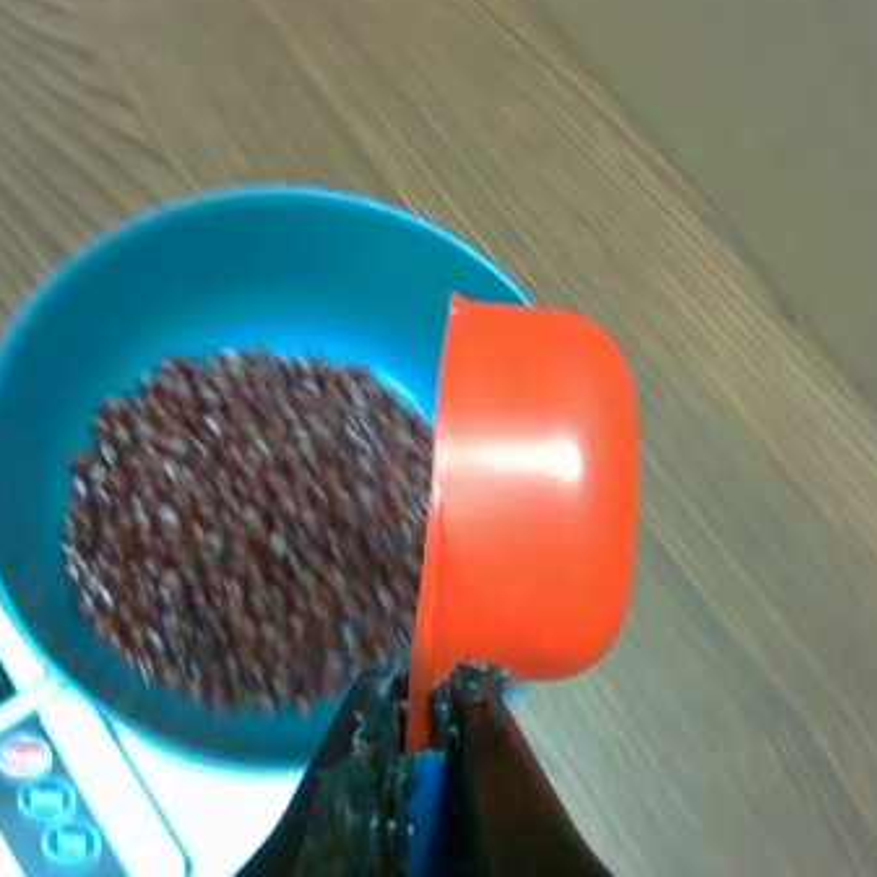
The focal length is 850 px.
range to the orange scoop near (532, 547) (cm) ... 11.5
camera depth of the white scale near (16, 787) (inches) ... 9.6
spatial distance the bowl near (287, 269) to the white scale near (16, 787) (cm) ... 17.7
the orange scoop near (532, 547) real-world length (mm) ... 56
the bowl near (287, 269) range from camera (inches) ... 11.1
